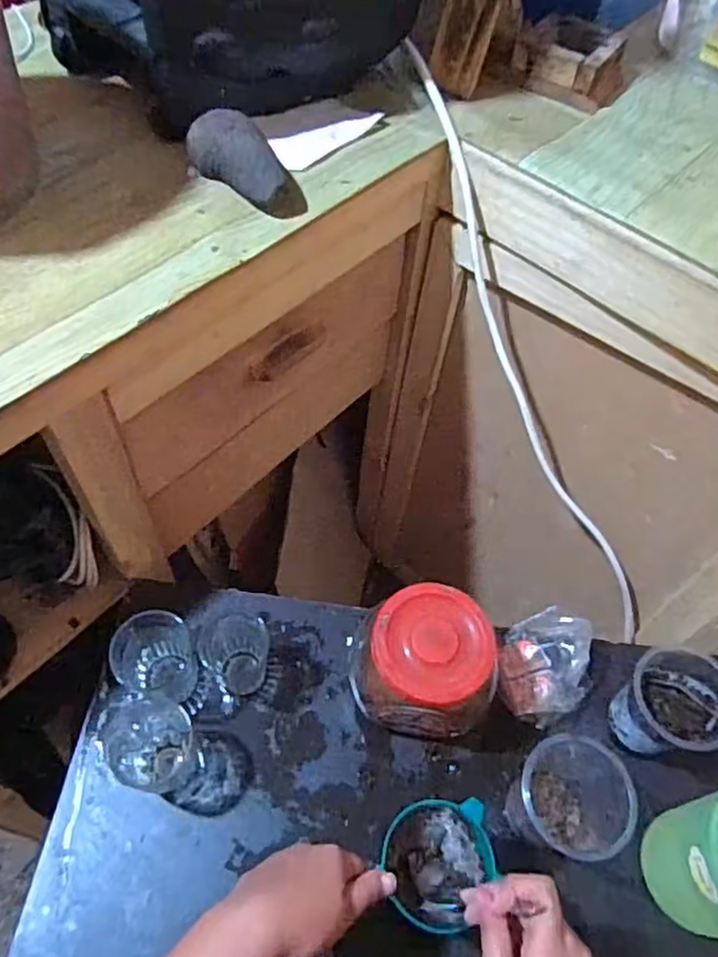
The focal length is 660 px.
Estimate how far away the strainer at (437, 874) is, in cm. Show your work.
Edge pixels: (436, 798), (436, 935)
Real span ≈ 10.4 cm
Span in pixels = 935 - 798 = 137 px
Depth = focal length * real span / span in pixels = 660 * 10.4 / 137 = 50.1 cm
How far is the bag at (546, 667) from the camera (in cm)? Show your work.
Edge pixels: (546, 609), (546, 727)
Real span ≈ 11.8 cm
Span in pixels = 727 - 609 = 118 px
Depth = focal length * real span / span in pixels = 660 * 11.8 / 118 = 66.0 cm
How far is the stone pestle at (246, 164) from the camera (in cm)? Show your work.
Edge pixels: (186, 134), (307, 207)
Real span ≈ 13.0 cm
Span in pixels = sqrt((307 - 186)^2 + (207 - 134)^2) = 141 px
Depth = focal length * real span / span in pixels = 660 * 13.0 / 141 = 60.9 cm
